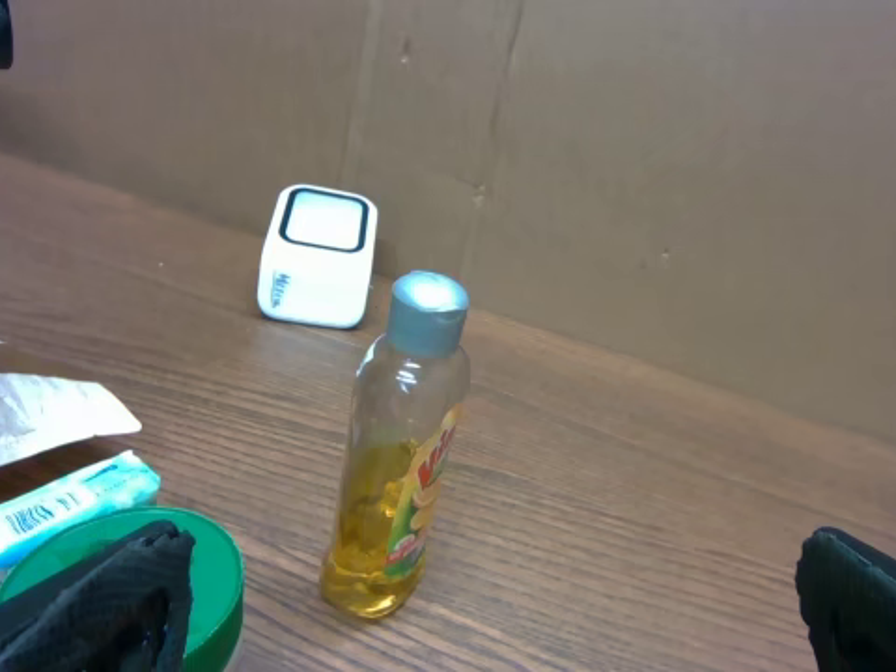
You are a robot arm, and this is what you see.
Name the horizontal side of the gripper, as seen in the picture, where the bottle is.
left
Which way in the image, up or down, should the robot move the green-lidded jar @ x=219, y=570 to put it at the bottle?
up
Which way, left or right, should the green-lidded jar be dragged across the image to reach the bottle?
right
